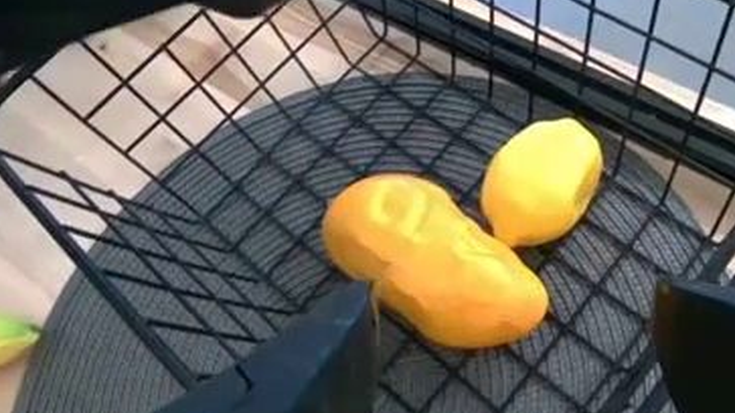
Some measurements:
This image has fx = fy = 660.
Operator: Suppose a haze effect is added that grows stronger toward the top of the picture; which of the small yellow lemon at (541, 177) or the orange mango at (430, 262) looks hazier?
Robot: the small yellow lemon
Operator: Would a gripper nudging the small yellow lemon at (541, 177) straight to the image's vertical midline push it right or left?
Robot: left
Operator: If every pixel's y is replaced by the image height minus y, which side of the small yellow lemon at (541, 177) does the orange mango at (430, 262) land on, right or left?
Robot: left
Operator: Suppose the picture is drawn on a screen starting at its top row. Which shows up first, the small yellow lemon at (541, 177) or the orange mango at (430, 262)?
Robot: the small yellow lemon
